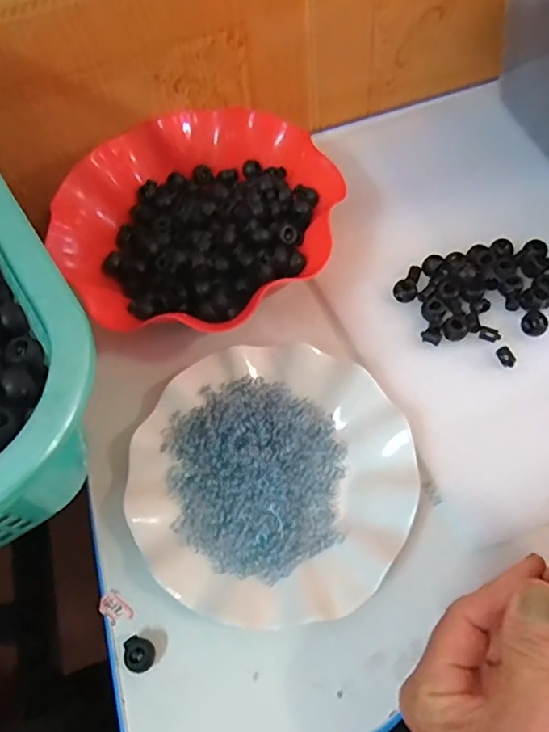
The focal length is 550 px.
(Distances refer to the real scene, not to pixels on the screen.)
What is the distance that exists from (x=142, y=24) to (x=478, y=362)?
0.361 metres

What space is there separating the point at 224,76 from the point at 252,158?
0.072 metres

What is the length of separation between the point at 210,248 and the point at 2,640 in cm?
36.1

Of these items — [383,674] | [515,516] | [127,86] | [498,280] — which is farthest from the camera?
[127,86]

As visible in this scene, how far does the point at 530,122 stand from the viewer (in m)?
0.491

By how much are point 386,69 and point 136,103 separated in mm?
239

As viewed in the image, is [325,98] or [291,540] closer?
[291,540]

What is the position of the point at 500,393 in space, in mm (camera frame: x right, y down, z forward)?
(156, 19, 378)

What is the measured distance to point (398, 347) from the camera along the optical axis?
40.5 centimetres

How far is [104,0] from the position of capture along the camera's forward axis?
0.404 meters

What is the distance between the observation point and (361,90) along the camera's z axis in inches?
21.04

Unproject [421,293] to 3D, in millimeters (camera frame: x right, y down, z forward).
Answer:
(114, -56, 426)

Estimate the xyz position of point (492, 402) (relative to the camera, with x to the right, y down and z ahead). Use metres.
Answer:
(0.150, 0.025, 0.376)

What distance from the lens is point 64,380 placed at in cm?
19.5

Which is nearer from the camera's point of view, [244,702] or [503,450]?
[244,702]

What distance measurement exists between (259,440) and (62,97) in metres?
0.329

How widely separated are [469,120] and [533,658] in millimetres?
455

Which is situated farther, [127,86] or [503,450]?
[127,86]

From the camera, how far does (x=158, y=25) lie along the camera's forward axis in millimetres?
428

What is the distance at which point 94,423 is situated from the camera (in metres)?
0.409

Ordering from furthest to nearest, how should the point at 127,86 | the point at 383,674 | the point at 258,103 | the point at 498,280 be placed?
the point at 258,103 → the point at 127,86 → the point at 498,280 → the point at 383,674

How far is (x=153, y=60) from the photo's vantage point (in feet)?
1.471

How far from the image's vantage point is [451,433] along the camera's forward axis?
372 mm
